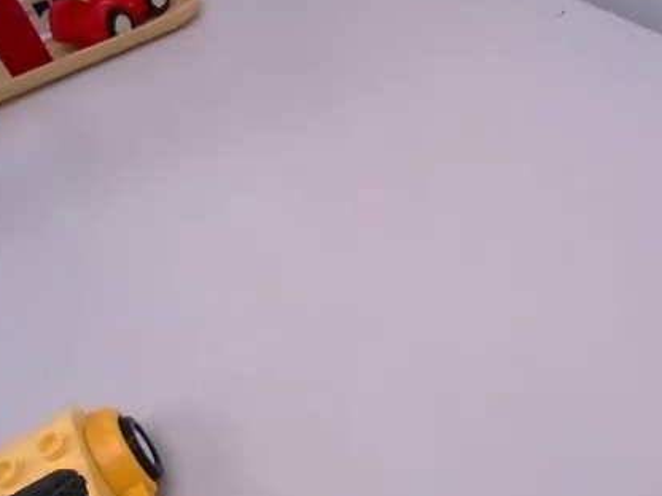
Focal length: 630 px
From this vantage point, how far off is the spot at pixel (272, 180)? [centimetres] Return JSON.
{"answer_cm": 35.6}

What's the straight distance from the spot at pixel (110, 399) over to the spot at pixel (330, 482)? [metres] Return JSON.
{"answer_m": 0.107}

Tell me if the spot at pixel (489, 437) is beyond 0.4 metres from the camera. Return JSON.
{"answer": false}

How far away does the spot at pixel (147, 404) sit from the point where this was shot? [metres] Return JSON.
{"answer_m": 0.270}

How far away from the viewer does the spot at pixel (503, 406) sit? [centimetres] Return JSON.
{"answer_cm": 23.3}

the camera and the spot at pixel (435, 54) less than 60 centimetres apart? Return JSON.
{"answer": true}

